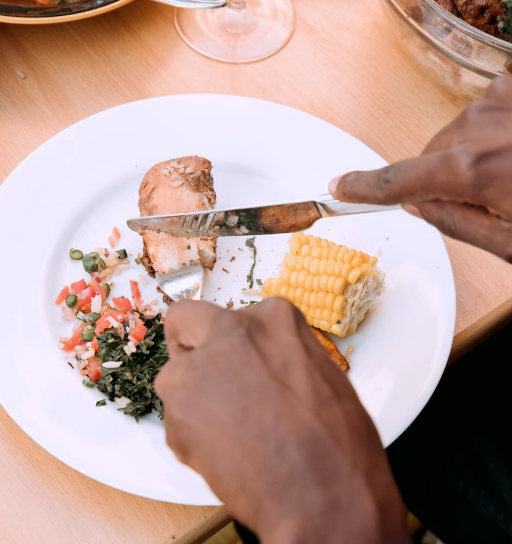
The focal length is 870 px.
Question: Let's figure out how wide the corn on the cob near <327, 283> is.
Answer: ~5.4 centimeters.

Question: Teleop here, how wide is the silver table knife near <250, 218> so I can set the jaws?
Answer: ~1.6 centimeters.

